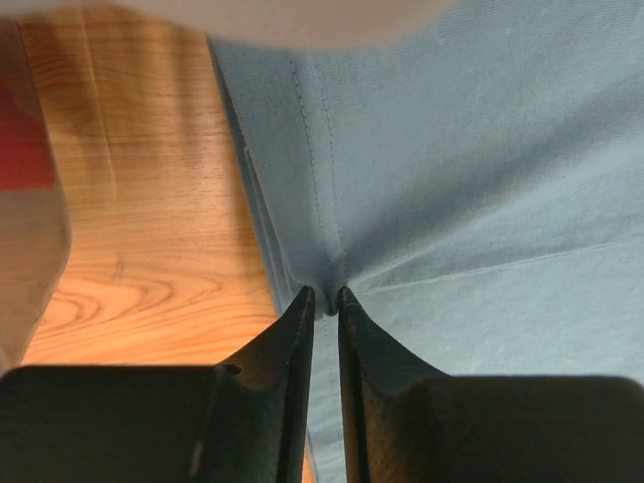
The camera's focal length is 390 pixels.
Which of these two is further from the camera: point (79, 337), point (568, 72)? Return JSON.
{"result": "point (79, 337)"}
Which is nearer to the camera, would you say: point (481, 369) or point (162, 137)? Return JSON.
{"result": "point (162, 137)"}
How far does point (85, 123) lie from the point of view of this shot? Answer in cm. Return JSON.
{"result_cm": 11.6}
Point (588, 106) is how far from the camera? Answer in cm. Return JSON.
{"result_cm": 12.8}
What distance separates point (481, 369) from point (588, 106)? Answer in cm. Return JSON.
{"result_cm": 12.8}
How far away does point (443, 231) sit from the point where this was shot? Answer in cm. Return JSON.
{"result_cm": 14.7}
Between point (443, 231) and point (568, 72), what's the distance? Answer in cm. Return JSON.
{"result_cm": 6.4}
